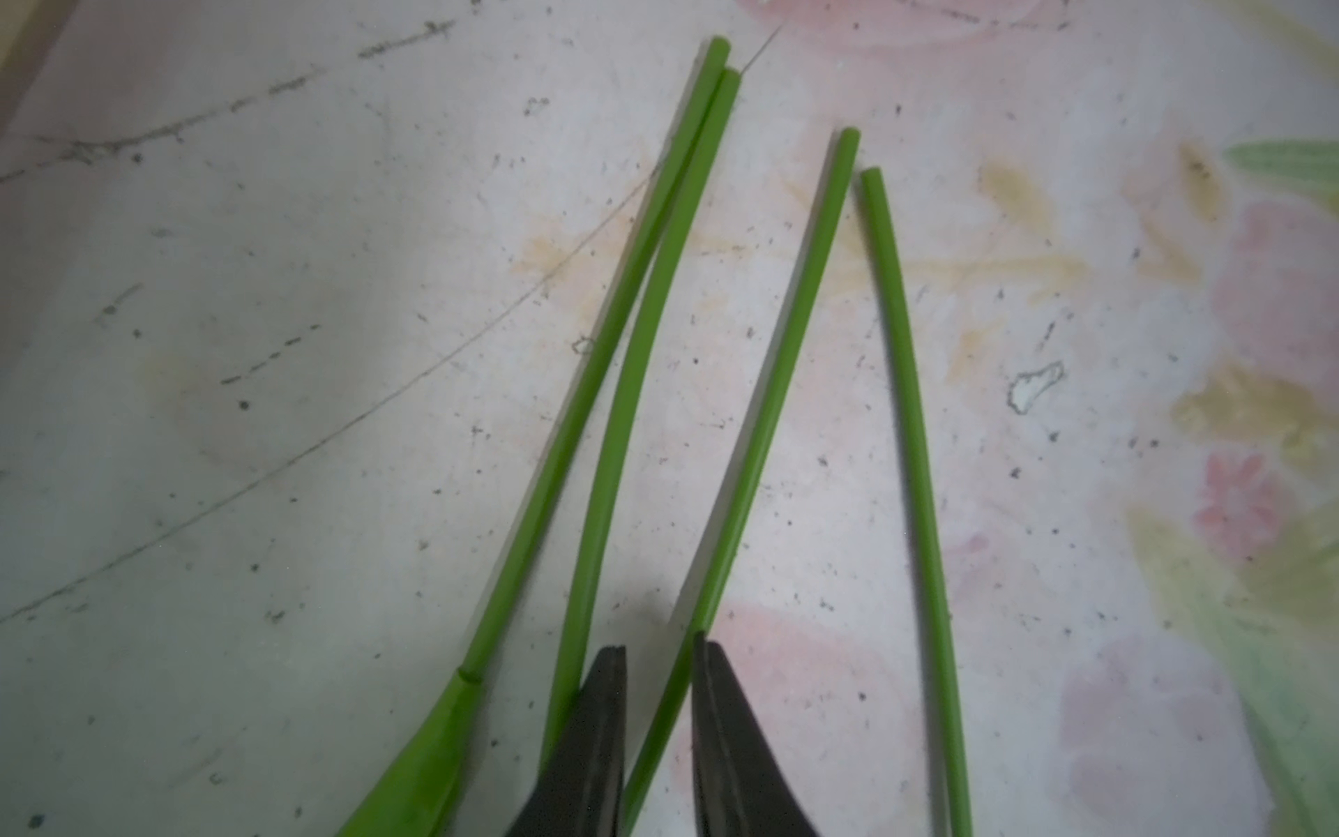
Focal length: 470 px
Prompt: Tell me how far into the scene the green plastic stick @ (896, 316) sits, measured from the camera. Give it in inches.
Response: 4.5

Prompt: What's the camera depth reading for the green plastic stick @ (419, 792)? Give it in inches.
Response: 3.7

